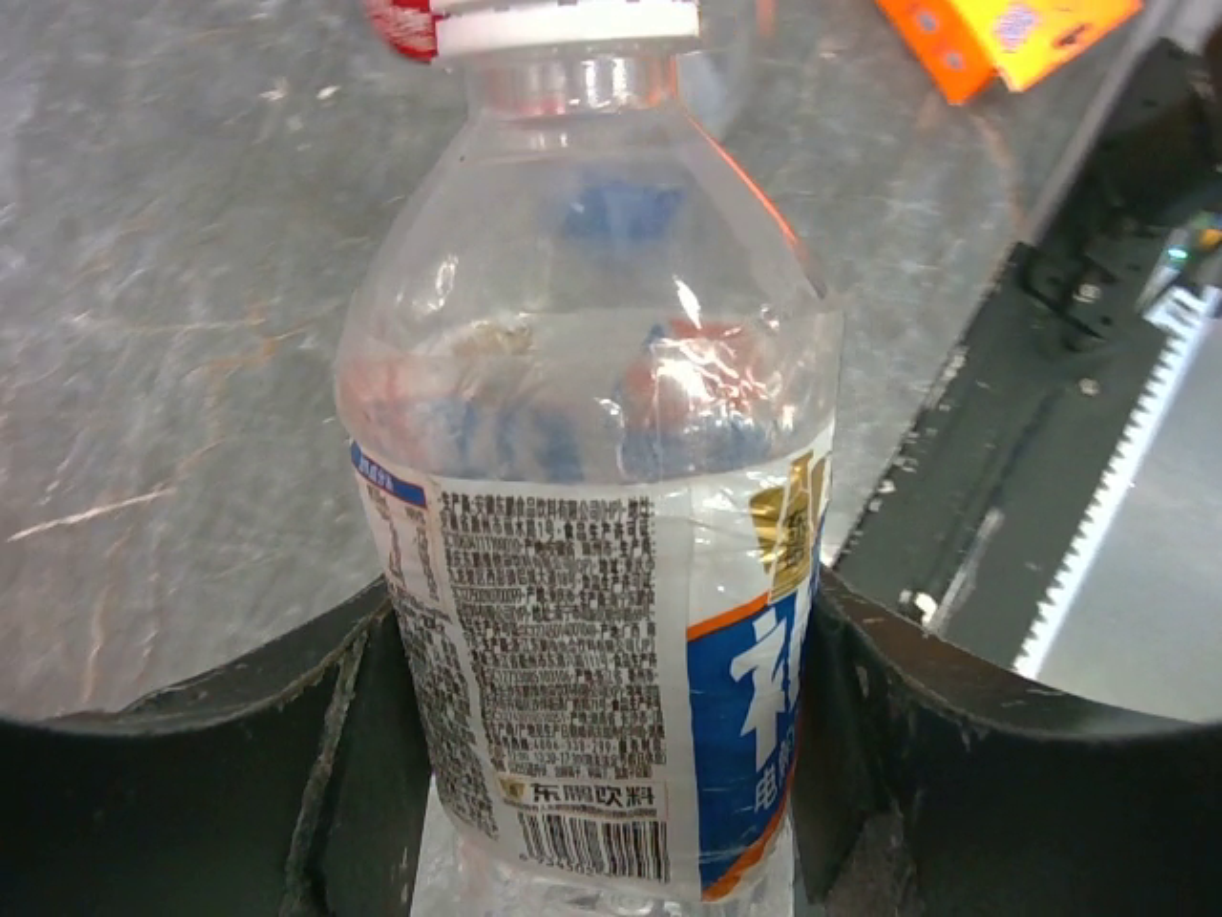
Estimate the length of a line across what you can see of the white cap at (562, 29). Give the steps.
Actual span ~ 2.8 cm
Opposite edges: (438, 29), (697, 29)
Span in pixels = 697 - 438 = 259 px
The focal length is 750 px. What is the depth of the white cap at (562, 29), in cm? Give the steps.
Depth = focal length * actual span / span in pixels = 750 * 2.8 / 259 = 8.1 cm
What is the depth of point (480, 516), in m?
0.08
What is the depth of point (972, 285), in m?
0.43
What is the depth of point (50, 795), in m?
0.04
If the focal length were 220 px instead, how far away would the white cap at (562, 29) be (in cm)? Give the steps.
Depth = focal length * actual span / span in pixels = 220 * 2.8 / 259 = 2.4 cm
